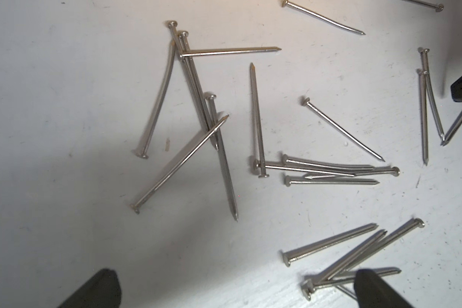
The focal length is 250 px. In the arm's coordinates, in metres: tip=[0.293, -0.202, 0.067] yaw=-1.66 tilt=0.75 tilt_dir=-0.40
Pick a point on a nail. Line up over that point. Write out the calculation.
Nail: pixel (286, 3)
Going straight down, the gripper lands at: (213, 252)
Gap right in the picture ≈ 0.051 m
Gap up in the picture ≈ 0.161 m
Picture right, in the arm's axes = (cos(yaw), sin(yaw)) = (cos(-1.66), sin(-1.66)) = (-0.089, -0.996)
Picture up, in the arm's axes = (-sin(yaw), cos(yaw)) = (0.996, -0.089)
Move = gap right * picture right + gap up * picture up = 0.051 * (-0.089, -0.996) + 0.161 * (0.996, -0.089) = (0.156, -0.065) m
Goal = tip + move = (0.293, -0.202) + (0.156, -0.065) = (0.449, -0.267) m
Distance to move = sqrt(0.156^2 + (-0.065)^2) = 0.169 m
Lined up already (within 0.02 m)? 0.169 >= 0.02, so no
